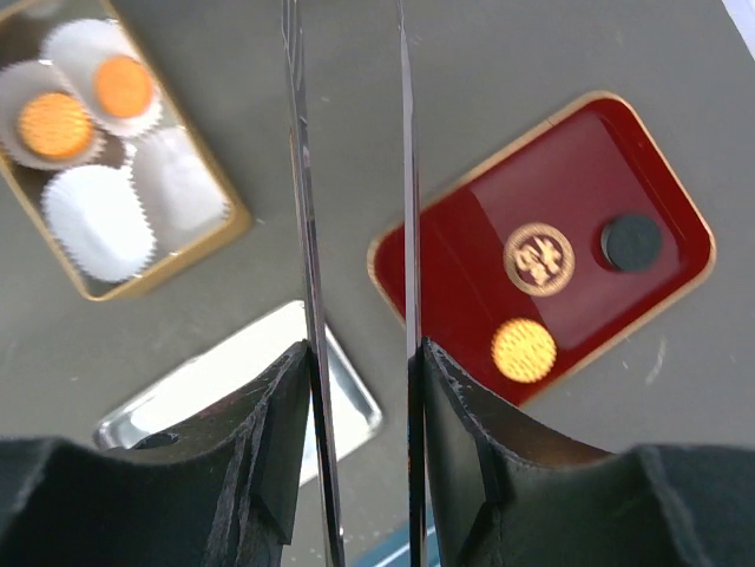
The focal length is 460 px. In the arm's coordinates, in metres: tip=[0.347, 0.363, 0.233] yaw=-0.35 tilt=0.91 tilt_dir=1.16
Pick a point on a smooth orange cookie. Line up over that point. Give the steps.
Smooth orange cookie: pixel (124, 88)
Spot straight below the gripper: (347, 324)
Error right in the image ≈ -0.165 m
Error up in the image ≈ 0.173 m
Image right, in the arm's axes = (cos(yaw), sin(yaw)) = (cos(-0.35), sin(-0.35)) = (0.939, -0.343)
Image up, in the arm's axes = (-sin(yaw), cos(yaw)) = (0.343, 0.939)
Move = error right × image right + error up × image up = -0.165 × (0.939, -0.343) + 0.173 × (0.343, 0.939) = (-0.096, 0.219) m
Goal = tip + move = (0.347, 0.363) + (-0.096, 0.219) = (0.251, 0.582) m
Distance to move = √((-0.096)² + 0.219²) = 0.239 m
Already lined up (within 0.02 m)? 0.239 ≥ 0.02, so no
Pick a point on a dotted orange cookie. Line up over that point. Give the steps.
Dotted orange cookie: pixel (523, 343)
Spot straight below the gripper: (347, 324)
Error right in the image ≈ 0.134 m
Error up in the image ≈ -0.013 m
Image right, in the arm's axes = (cos(yaw), sin(yaw)) = (cos(-0.35), sin(-0.35)) = (0.939, -0.343)
Image up, in the arm's axes = (-sin(yaw), cos(yaw)) = (0.343, 0.939)
Move = error right × image right + error up × image up = 0.134 × (0.939, -0.343) + (-0.013) × (0.343, 0.939) = (0.121, -0.058) m
Goal = tip + move = (0.347, 0.363) + (0.121, -0.058) = (0.468, 0.305) m
Distance to move = √(0.121² + (-0.058)²) = 0.134 m
Already lined up (within 0.02 m)? 0.134 ≥ 0.02, so no
